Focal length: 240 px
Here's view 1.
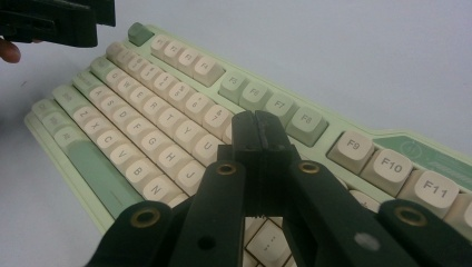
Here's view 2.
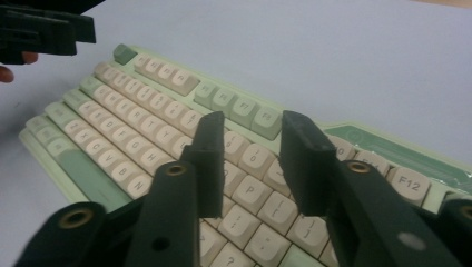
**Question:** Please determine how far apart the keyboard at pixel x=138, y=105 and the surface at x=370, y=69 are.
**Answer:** 211mm

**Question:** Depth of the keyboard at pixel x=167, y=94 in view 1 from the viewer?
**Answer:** 176mm

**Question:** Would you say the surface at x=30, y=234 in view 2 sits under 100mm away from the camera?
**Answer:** Nope

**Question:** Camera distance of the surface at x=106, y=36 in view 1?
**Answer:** 296mm

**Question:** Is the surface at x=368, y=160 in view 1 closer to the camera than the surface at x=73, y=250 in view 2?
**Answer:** Nope

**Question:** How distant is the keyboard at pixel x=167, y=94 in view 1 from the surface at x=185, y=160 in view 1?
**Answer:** 58mm

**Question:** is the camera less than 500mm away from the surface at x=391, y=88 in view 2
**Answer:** Yep

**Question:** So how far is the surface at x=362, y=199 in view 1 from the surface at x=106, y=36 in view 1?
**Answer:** 323mm

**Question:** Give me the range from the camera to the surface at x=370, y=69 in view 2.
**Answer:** 222mm

